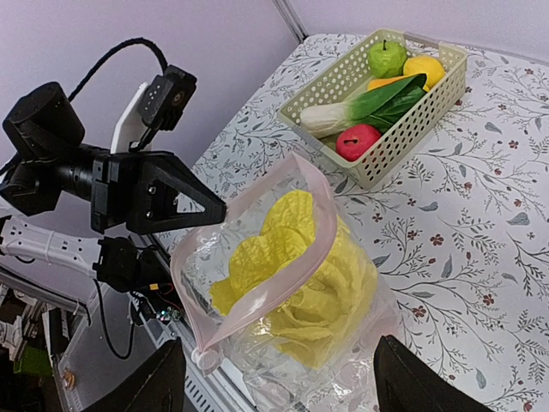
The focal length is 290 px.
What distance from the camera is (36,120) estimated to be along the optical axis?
18.3 cm

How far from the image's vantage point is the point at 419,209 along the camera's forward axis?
1.230ft

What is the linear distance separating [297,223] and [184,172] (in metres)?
0.10

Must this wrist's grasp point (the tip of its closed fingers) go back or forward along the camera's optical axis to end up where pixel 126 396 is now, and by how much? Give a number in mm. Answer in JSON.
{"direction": "back", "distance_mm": 37}

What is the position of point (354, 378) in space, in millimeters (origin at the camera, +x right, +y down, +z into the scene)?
(90, 198, 287)

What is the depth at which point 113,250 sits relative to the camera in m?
0.45

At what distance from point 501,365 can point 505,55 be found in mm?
546

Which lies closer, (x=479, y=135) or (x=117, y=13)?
(x=479, y=135)

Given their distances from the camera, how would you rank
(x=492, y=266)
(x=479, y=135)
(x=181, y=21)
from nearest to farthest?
(x=492, y=266)
(x=479, y=135)
(x=181, y=21)

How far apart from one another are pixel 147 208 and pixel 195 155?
55.6cm

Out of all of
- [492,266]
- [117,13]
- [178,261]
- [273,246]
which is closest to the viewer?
[178,261]

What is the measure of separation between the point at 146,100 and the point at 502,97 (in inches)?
20.77

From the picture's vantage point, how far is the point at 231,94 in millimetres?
755

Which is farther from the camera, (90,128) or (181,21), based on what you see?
(181,21)

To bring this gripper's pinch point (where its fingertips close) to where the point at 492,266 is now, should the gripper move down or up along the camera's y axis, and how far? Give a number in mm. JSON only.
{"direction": "down", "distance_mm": 23}

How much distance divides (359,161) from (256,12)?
609 mm

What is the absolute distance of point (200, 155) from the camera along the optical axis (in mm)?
766

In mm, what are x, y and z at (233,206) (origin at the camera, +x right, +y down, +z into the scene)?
(-34, 1, 233)

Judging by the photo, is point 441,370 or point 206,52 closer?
point 441,370

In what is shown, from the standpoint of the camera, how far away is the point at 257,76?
79.1 centimetres

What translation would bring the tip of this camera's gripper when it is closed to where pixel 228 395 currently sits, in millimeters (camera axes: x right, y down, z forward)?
(-72, 232, 276)

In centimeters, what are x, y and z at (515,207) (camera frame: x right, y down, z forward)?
(31.9, 0.3, 29.8)

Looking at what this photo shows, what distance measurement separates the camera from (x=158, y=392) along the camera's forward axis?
7.0cm

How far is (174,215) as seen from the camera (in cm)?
24.0

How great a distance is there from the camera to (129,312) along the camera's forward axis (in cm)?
56.3

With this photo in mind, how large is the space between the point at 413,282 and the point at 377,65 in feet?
1.25

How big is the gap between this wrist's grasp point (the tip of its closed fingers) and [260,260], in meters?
0.16
